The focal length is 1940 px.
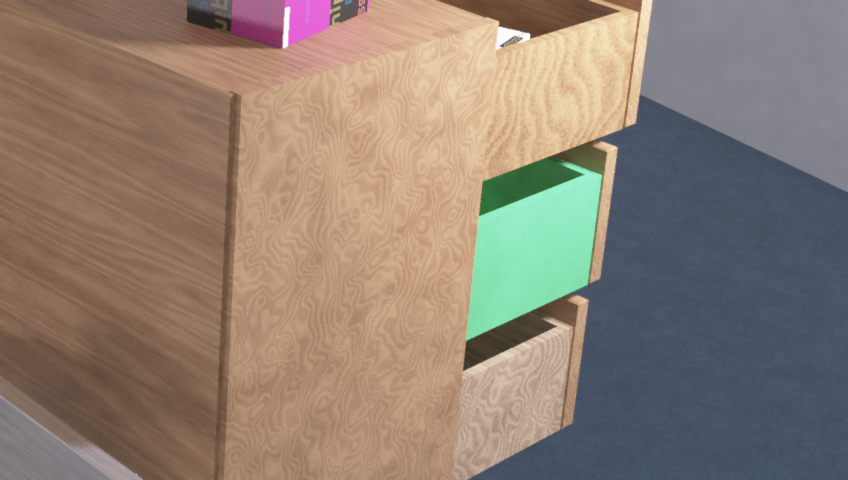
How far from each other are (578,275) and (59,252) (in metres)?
0.389

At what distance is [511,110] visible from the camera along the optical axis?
4.073 ft

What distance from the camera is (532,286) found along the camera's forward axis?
133.2 centimetres

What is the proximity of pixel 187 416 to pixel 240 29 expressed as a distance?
0.226 m

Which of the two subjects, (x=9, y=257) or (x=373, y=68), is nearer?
(x=373, y=68)

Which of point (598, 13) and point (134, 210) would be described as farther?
point (598, 13)

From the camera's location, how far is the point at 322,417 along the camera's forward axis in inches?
46.19

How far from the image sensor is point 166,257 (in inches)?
43.17

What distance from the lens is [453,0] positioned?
4.637 feet

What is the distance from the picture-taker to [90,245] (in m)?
1.142

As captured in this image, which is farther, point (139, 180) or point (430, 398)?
point (430, 398)

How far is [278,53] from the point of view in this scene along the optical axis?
3.571 ft

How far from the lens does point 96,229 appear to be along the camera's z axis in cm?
113.4

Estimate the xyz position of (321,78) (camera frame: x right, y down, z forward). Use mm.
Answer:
(-56, -89, 1066)

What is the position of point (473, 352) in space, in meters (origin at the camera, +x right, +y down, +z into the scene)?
(0.037, 0.084, 1.454)

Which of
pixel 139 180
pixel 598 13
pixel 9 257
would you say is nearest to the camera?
pixel 139 180

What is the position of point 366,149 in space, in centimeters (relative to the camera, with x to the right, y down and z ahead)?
(-3.3, -5.2, 111.7)

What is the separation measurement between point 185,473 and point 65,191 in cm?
18.1

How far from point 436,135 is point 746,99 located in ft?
11.349

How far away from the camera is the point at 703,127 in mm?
4637

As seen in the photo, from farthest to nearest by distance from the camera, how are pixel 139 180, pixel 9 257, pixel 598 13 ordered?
pixel 598 13
pixel 9 257
pixel 139 180

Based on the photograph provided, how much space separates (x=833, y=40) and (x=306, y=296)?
131.73 inches

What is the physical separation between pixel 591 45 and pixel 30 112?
0.375 metres
